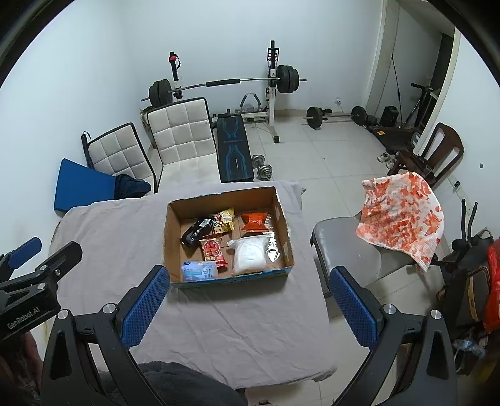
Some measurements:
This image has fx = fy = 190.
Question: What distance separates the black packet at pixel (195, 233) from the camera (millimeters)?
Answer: Maybe 577 mm.

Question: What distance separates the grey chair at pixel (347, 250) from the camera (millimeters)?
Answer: Maybe 886 mm.

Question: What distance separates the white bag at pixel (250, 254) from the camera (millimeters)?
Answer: Maybe 523 mm.

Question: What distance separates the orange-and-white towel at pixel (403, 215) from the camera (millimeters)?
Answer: Maybe 699 mm.

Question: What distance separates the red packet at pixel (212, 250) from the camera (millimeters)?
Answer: Maybe 565 mm.

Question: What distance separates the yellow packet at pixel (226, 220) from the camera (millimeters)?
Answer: Maybe 611 mm.

